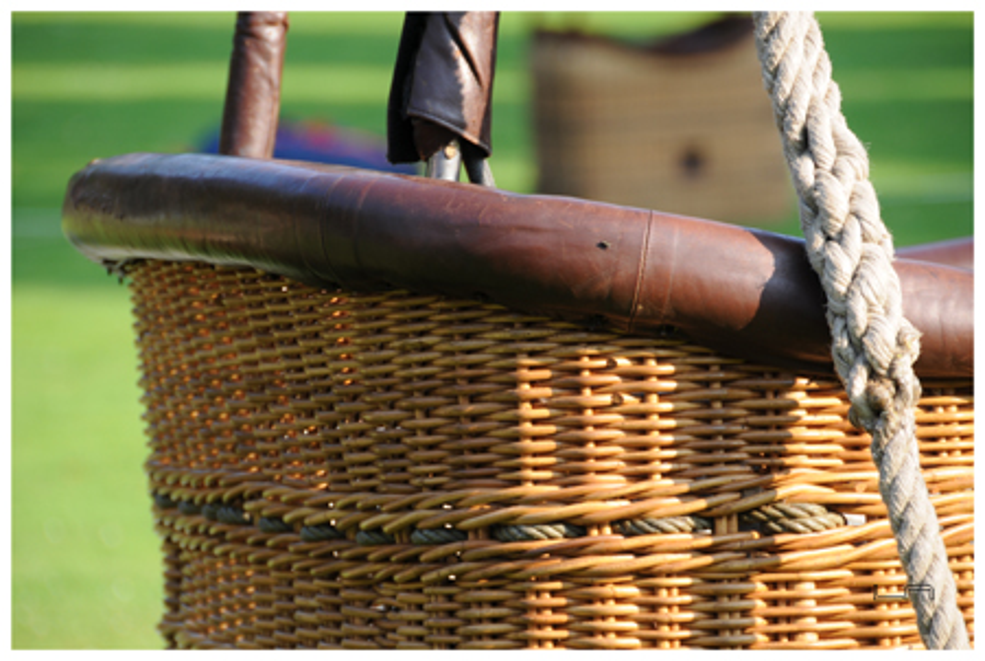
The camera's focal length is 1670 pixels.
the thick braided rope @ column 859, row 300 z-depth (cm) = 135.4
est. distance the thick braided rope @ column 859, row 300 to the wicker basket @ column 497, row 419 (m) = 0.319
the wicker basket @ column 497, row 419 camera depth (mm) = 1435
